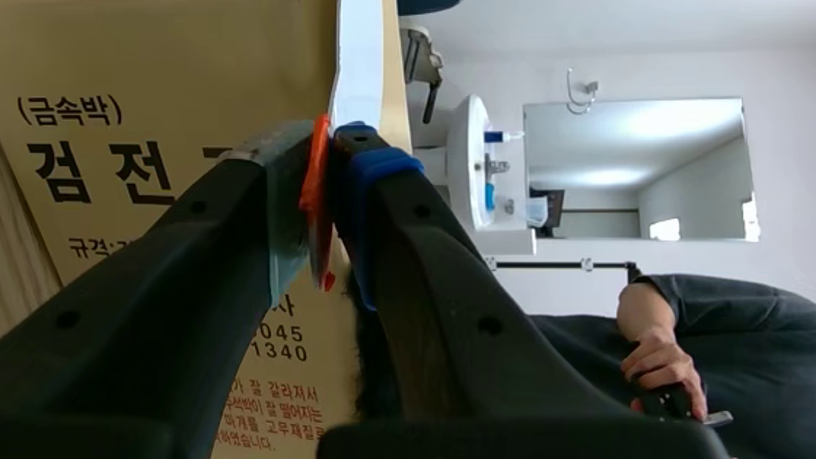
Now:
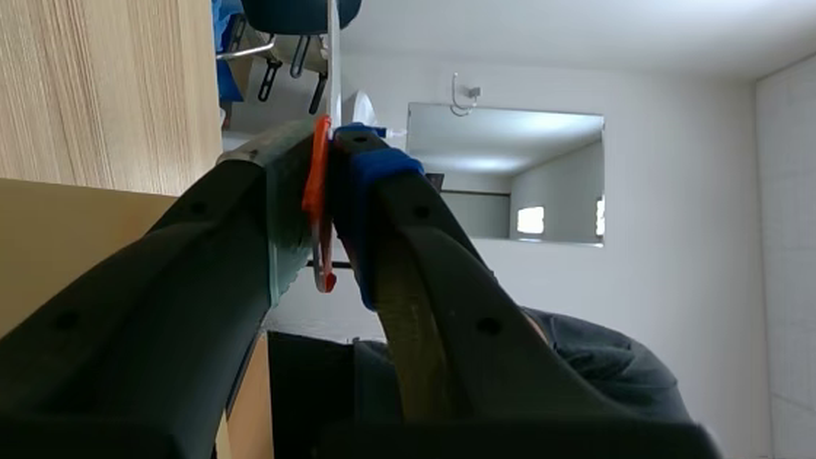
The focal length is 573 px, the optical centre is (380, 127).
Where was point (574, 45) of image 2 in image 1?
[699, 25]
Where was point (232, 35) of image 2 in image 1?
hidden
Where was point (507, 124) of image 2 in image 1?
[632, 122]
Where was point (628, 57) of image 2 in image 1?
[763, 31]
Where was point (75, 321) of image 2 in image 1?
on the gripper
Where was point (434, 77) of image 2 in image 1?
[548, 77]
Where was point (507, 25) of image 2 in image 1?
[622, 11]
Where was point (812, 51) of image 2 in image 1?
out of view
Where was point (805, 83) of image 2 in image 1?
out of view
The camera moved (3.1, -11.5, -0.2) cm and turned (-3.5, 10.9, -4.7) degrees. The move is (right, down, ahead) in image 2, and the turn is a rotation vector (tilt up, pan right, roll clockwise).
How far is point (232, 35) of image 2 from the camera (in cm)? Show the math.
Same point in image 1: hidden, so can't triangulate
Estimated depth ≈ 223.3 cm
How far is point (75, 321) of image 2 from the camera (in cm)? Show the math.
Same point in image 1: it moves with the camera, so can't triangulate
Estimated depth ≈ 6.2 cm
